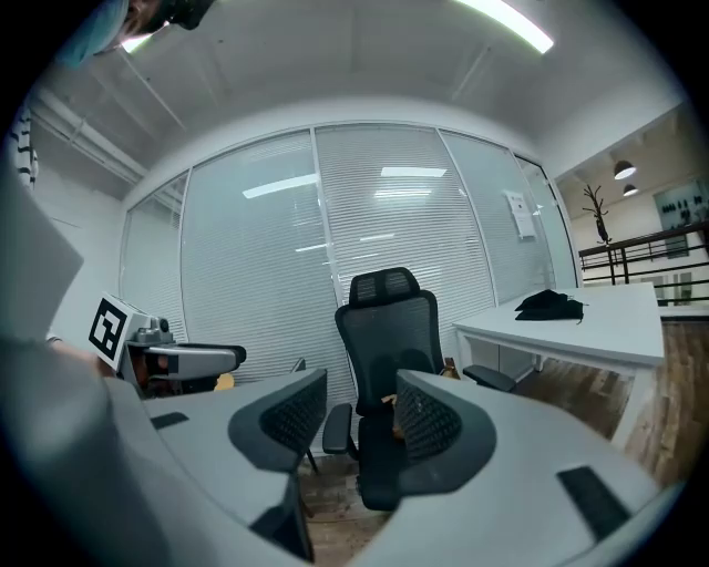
Has the chair at (388, 322) got more than 0.5 metres of space between it and the camera? Reply YES or NO.

YES.

Which is the closer of the two, the spot at (315, 209) or the spot at (497, 185)? Reply in plain English.

The spot at (315, 209) is closest.

The spot at (214, 224) vs the spot at (478, 214), which is nearer the lens? Reply in plain English.

It looks like the spot at (214, 224) is nearer.

Please tell me the depth of the spot at (453, 165) as seen from the camera. Answer in meters. Reply in plain English.

It's about 1.102 metres away.

Where along the depth axis is the spot at (330, 307), counting from the camera? Answer in meters. Reply in plain English.

Maybe 0.940 metres.

distance the chair at (388, 322) and the spot at (453, 165)
Answer in meters. Reply in plain English.

About 1.384 metres.

